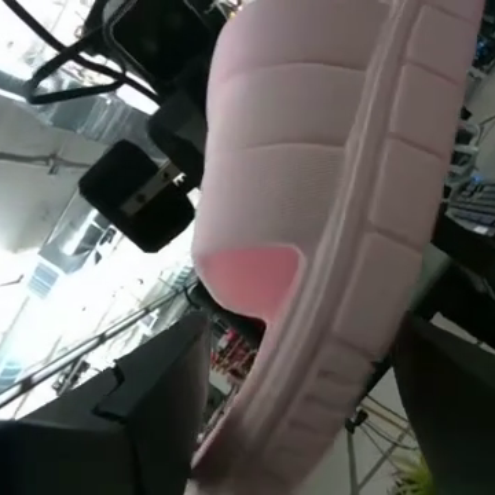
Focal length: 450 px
[request] Would you say the pink slide is less than 3.2 in from the gripper's fingertips?
a. Yes
b. No
[reply] a.
[request] how far to the pink sole from gripper tips in each direction
[reply] Right by 0.2 in, up by 0.7 in, back by 0.9 in.
